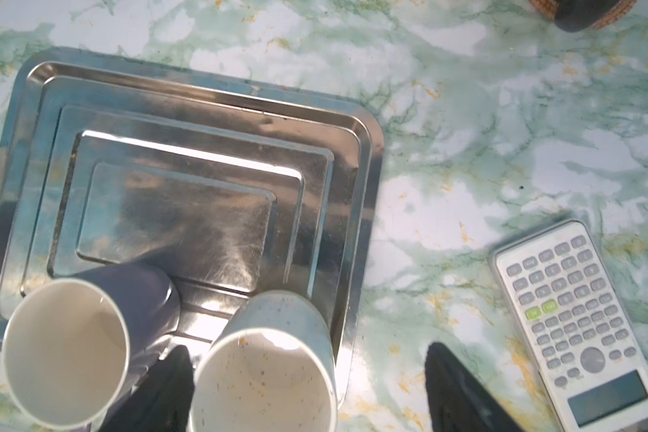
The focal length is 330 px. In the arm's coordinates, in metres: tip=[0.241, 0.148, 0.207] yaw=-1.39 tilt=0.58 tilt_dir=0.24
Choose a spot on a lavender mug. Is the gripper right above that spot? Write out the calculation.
Lavender mug: at (142, 300)
Spot straight below the gripper: (308, 265)
Offset right in the image: about -0.121 m
Offset up in the image: about -0.018 m
Image right, in the arm's axes = (cos(yaw), sin(yaw)) = (cos(-1.39), sin(-1.39)) = (0.180, -0.984)
Image up, in the arm's axes = (-sin(yaw), cos(yaw)) = (0.984, 0.180)
Move = offset right * image right + offset up * image up = -0.121 * (0.180, -0.984) + (-0.018) * (0.984, 0.180) = (-0.039, 0.116) m
Target = tip + move = (0.241, 0.148) + (-0.039, 0.116) = (0.202, 0.264) m
Distance to move = sqrt((-0.039)^2 + 0.116^2) = 0.122 m
Lined up (within 0.02 m)? 0.122 >= 0.02, so no
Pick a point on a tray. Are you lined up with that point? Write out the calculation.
Tray: at (198, 193)
Spot straight below the gripper: (308, 265)
Offset right in the image: about -0.101 m
Offset up in the image: about 0.059 m
Image right, in the arm's axes = (cos(yaw), sin(yaw)) = (cos(-1.39), sin(-1.39)) = (0.180, -0.984)
Image up, in the arm's axes = (-sin(yaw), cos(yaw)) = (0.984, 0.180)
Move = offset right * image right + offset up * image up = -0.101 * (0.180, -0.984) + 0.059 * (0.984, 0.180) = (0.040, 0.110) m
Target = tip + move = (0.241, 0.148) + (0.040, 0.110) = (0.281, 0.258) m
Distance to move = sqrt(0.040^2 + 0.110^2) = 0.117 m
Lined up (within 0.02 m)? 0.117 >= 0.02, so no
